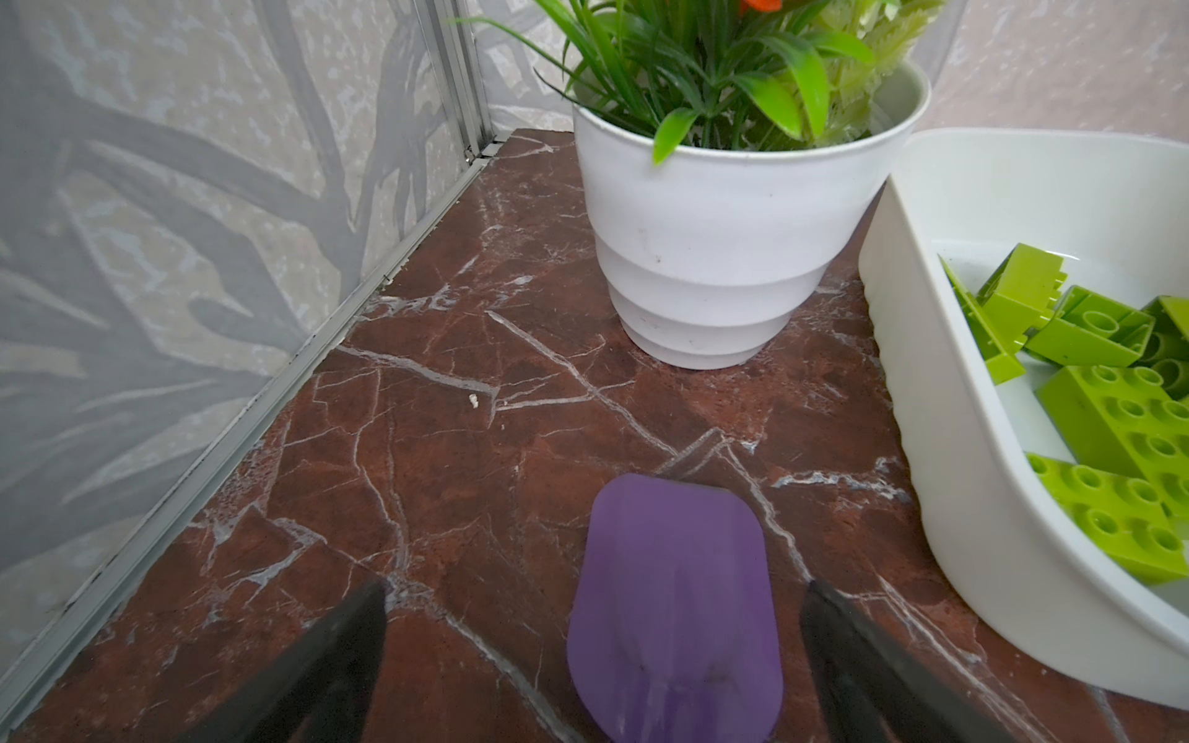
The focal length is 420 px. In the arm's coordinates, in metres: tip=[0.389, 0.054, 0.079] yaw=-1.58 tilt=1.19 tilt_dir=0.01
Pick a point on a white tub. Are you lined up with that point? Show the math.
White tub: at (1087, 197)
Spot straight below the gripper: (598, 652)
Gap right in the picture ≈ 0.275 m
Gap up in the picture ≈ 0.192 m
Picture right, in the arm's axes = (cos(yaw), sin(yaw)) = (cos(-1.58), sin(-1.58)) = (-0.009, -1.000)
Picture up, in the arm's axes = (-sin(yaw), cos(yaw)) = (1.000, -0.009)
Move = gap right * picture right + gap up * picture up = 0.275 * (-0.009, -1.000) + 0.192 * (1.000, -0.009) = (0.190, -0.277) m
Goal = tip + move = (0.389, 0.054) + (0.190, -0.277) = (0.579, -0.223) m
Length of the move = sqrt(0.190^2 + (-0.277)^2) = 0.336 m
Lined up (within 0.02 m)? 0.336 >= 0.02, so no
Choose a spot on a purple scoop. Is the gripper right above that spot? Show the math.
Purple scoop: at (670, 646)
Spot straight below the gripper: (598, 652)
Gap right in the picture ≈ 0.023 m
Gap up in the picture ≈ 0.001 m
Picture right, in the arm's axes = (cos(yaw), sin(yaw)) = (cos(-1.58), sin(-1.58)) = (-0.009, -1.000)
Picture up, in the arm's axes = (-sin(yaw), cos(yaw)) = (1.000, -0.009)
Move = gap right * picture right + gap up * picture up = 0.023 * (-0.009, -1.000) + 0.001 * (1.000, -0.009) = (0.001, -0.023) m
Goal = tip + move = (0.389, 0.054) + (0.001, -0.023) = (0.390, 0.031) m
Length of the move = sqrt(0.001^2 + (-0.023)^2) = 0.023 m
Lined up (within 0.02 m)? 0.023 >= 0.02, so no
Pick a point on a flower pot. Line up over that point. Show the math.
Flower pot: at (720, 230)
Spot straight below the gripper: (598, 652)
Gap right in the picture ≈ 0.047 m
Gap up in the picture ≈ 0.100 m
Picture right, in the arm's axes = (cos(yaw), sin(yaw)) = (cos(-1.58), sin(-1.58)) = (-0.009, -1.000)
Picture up, in the arm's axes = (-sin(yaw), cos(yaw)) = (1.000, -0.009)
Move = gap right * picture right + gap up * picture up = 0.047 * (-0.009, -1.000) + 0.100 * (1.000, -0.009) = (0.100, -0.048) m
Goal = tip + move = (0.389, 0.054) + (0.100, -0.048) = (0.489, 0.006) m
Length of the move = sqrt(0.100^2 + (-0.048)^2) = 0.111 m
Lined up to begin with (within 0.02 m)? 0.111 >= 0.02, so no
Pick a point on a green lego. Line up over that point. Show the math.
Green lego: at (1022, 290)
Spot straight below the gripper: (598, 652)
Gap right in the picture ≈ 0.204 m
Gap up in the picture ≈ 0.130 m
Picture right, in the arm's axes = (cos(yaw), sin(yaw)) = (cos(-1.58), sin(-1.58)) = (-0.009, -1.000)
Picture up, in the arm's axes = (-sin(yaw), cos(yaw)) = (1.000, -0.009)
Move = gap right * picture right + gap up * picture up = 0.204 * (-0.009, -1.000) + 0.130 * (1.000, -0.009) = (0.128, -0.205) m
Goal = tip + move = (0.389, 0.054) + (0.128, -0.205) = (0.517, -0.151) m
Length of the move = sqrt(0.128^2 + (-0.205)^2) = 0.242 m
Lined up to begin with (within 0.02 m)? 0.242 >= 0.02, so no
